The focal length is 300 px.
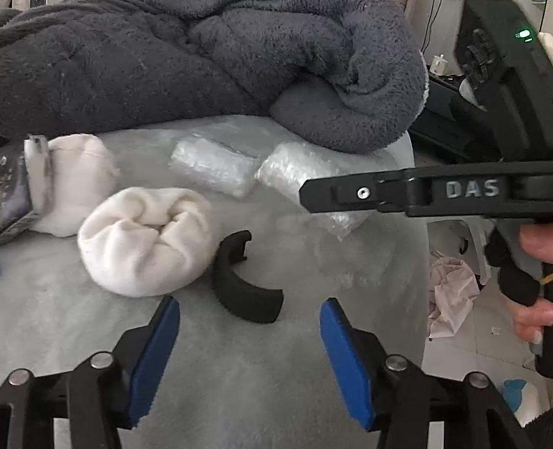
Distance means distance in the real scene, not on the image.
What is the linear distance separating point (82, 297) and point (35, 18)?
0.34m

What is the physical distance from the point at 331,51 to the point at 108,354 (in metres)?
0.29

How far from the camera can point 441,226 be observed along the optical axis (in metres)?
1.01

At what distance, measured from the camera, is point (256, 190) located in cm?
22.3

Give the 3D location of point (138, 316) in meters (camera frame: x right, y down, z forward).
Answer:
(-0.063, 0.043, 0.125)

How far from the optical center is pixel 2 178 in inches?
5.15

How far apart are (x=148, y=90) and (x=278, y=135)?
0.15 metres

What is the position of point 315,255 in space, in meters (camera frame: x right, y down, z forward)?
(0.024, 0.018, 0.181)

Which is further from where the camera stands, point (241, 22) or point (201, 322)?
point (241, 22)

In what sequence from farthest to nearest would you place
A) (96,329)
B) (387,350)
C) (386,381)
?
(387,350) → (96,329) → (386,381)

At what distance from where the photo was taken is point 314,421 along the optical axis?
0.11 m

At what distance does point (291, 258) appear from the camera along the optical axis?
176mm

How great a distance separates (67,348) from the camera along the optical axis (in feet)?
0.33

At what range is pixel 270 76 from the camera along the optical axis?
0.994 feet

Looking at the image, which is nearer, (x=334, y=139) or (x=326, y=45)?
(x=326, y=45)

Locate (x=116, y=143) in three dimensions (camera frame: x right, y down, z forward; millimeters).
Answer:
(-159, -82, 266)

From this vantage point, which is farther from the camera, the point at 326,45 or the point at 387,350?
the point at 326,45

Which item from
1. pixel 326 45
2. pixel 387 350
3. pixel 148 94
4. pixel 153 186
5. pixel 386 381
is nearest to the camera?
pixel 386 381

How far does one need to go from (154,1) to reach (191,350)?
1.503 ft

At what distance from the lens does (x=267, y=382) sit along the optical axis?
0.12m

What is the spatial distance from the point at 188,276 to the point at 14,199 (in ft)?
0.37

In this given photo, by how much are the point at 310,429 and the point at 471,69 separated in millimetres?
217

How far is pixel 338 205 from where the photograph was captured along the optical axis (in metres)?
0.15
